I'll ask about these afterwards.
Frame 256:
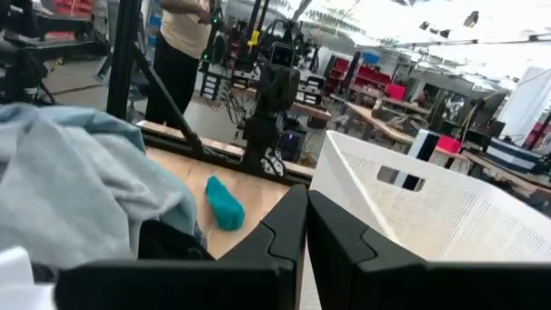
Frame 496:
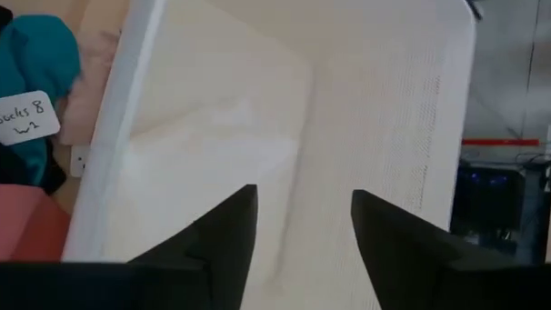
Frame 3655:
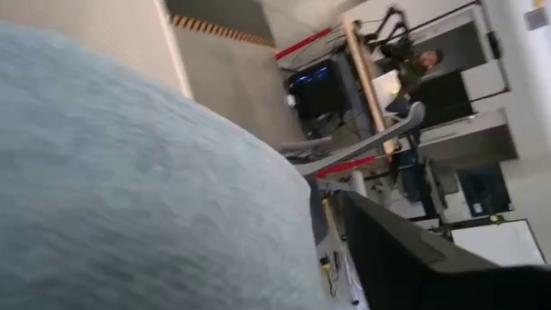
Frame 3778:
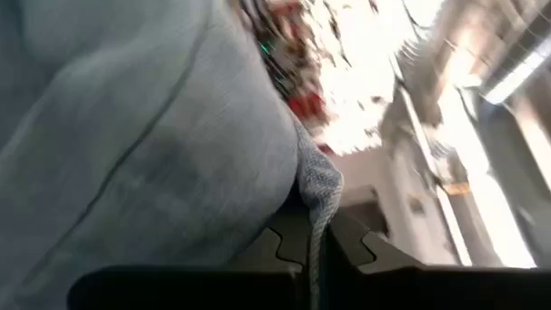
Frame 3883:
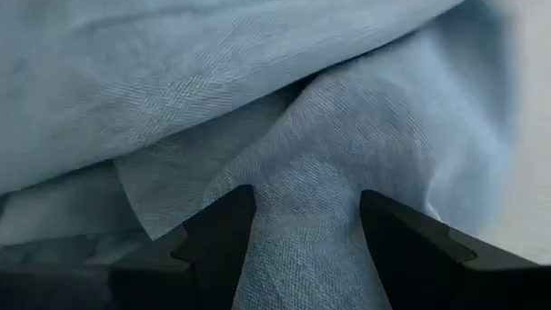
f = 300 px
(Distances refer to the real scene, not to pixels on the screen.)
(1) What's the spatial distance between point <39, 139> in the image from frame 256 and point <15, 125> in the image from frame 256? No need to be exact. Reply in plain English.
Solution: Close to 0.03 m.
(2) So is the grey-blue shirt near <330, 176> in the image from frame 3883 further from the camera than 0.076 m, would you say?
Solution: yep
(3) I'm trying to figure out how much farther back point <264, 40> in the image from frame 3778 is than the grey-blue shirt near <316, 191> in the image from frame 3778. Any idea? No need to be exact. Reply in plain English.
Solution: 3.26 m behind.
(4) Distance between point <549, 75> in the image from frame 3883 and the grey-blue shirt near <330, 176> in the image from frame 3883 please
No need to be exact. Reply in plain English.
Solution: Roughly 0.16 m.
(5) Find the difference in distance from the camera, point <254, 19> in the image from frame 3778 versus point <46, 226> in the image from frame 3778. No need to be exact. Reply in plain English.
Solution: 3.19 m.
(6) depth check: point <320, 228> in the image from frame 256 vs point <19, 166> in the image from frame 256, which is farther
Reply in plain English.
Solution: Point <19, 166> in the image from frame 256, by depth.
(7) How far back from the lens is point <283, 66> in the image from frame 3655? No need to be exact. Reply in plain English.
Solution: Somewhere near 2.51 m.
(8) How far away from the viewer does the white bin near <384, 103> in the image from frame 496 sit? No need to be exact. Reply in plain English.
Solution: The depth is 0.36 m.
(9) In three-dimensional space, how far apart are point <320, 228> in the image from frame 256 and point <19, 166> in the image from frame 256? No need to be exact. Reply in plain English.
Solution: The distance is about 0.22 m.
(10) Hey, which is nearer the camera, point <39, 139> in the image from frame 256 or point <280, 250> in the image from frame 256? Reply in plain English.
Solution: Going with point <280, 250> in the image from frame 256.
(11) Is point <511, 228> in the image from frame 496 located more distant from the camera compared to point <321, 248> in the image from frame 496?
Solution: yep
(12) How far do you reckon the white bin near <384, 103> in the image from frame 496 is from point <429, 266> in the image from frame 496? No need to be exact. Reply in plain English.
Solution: approx 0.33 m
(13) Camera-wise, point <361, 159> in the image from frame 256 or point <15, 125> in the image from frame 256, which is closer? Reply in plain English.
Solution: Point <15, 125> in the image from frame 256 is nearer.
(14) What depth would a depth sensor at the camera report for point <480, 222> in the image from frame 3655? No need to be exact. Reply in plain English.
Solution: It's 2.10 m away.
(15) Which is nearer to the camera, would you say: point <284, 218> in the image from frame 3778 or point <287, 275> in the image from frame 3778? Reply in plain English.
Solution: That would be point <287, 275> in the image from frame 3778.
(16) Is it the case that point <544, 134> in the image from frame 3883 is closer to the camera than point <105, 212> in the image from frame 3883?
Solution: nope
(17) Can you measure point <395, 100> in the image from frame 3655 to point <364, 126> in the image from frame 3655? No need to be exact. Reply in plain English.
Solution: Around 0.39 m.
